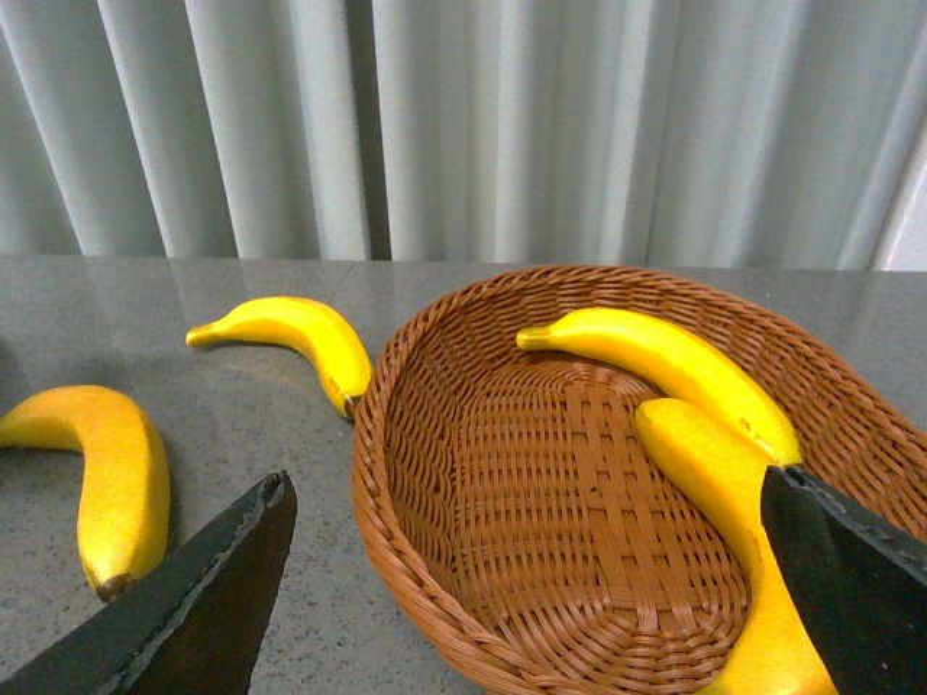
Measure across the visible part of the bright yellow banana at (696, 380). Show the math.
Real span: about 15.7 cm
Edge pixels: (559, 319), (789, 421)
Span in the image = sqrt((789 - 559)^2 + (421 - 319)^2) = 252 px
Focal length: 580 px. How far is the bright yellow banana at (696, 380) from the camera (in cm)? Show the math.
Distance = focal length * real span / span in the image = 580 * 15.7 / 252 = 36.1 cm
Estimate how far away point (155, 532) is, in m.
0.270
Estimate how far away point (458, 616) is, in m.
0.179
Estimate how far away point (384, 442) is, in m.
0.265
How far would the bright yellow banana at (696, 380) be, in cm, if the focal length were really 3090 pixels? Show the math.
Distance = focal length * real span / span in the image = 3090 * 15.7 / 252 = 192.5 cm
